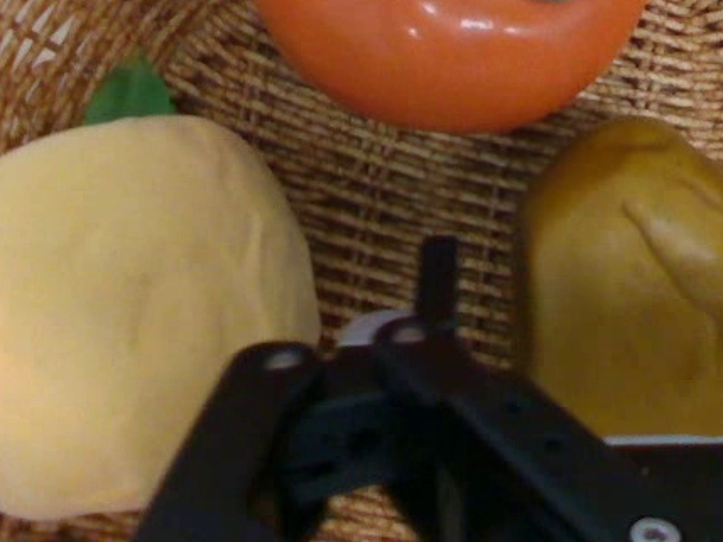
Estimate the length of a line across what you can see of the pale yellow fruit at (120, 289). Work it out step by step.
True span: about 6.9 cm
Opposite edges: (120, 120), (120, 509)
Span in pixels = 509 - 120 = 389 px
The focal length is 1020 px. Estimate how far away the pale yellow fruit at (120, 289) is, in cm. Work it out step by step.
Depth = focal length * true span / span in pixels = 1020 * 6.9 / 389 = 18.1 cm
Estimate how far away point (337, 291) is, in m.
0.241
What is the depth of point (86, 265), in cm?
17.0
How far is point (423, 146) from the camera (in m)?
0.245
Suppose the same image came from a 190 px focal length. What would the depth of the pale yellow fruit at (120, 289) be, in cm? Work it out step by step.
Depth = focal length * true span / span in pixels = 190 * 6.9 / 389 = 3.4 cm
